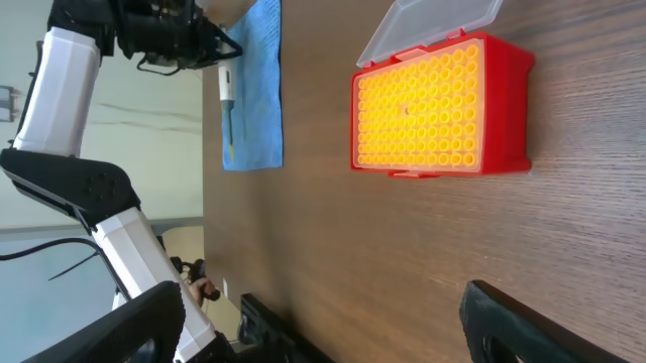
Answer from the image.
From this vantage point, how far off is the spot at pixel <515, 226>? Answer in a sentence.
I'd estimate 23.2cm.
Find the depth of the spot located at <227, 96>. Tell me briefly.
69.1cm.
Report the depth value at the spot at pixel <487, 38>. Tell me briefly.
18.6cm or so.
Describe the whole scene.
An open red box with a yellow grid of round openings and a clear lid sits on a brown wood-grain table. A white and black robot arm extends along the left side, near a blue cloth with a slim white-and-grey tool on it. Two dark gripper fingers show at the bottom edge of the view.
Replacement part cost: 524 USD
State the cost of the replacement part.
The replacement part costs 524 USD.
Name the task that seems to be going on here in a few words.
Robotic handling of lab-style supplies
